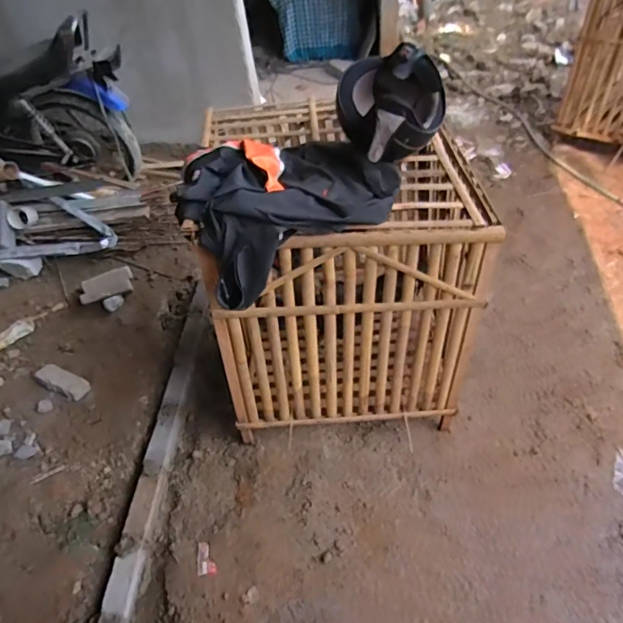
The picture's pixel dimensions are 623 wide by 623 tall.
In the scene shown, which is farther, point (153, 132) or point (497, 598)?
point (153, 132)

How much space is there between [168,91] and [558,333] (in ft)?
6.957

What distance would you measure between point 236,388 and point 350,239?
1.924 feet

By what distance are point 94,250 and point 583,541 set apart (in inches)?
82.13

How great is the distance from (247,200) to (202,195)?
149 millimetres

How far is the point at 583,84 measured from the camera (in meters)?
2.290

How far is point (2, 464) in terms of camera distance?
60.06 inches

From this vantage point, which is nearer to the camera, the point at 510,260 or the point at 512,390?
the point at 512,390

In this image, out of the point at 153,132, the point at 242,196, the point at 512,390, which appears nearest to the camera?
the point at 242,196

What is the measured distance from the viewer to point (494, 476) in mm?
1444

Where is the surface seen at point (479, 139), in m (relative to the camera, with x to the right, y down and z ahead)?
(0.957, -0.978, 2.662)

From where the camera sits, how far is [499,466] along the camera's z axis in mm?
1464

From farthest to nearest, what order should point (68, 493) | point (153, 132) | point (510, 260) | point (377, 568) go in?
point (153, 132)
point (510, 260)
point (68, 493)
point (377, 568)

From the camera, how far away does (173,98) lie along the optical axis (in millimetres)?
2370

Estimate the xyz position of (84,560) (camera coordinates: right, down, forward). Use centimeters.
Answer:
(-65.8, 72.0, 135.2)

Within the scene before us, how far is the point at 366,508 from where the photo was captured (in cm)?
141.9

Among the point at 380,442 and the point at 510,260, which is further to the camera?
the point at 510,260

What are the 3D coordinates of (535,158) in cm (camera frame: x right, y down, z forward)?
(116.3, -79.7, 242.9)

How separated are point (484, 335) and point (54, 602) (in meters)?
1.612

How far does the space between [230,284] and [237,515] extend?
30.68 inches

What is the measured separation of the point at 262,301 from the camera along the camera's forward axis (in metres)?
1.181

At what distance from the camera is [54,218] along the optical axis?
83.91 inches

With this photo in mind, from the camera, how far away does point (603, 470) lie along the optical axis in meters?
1.419
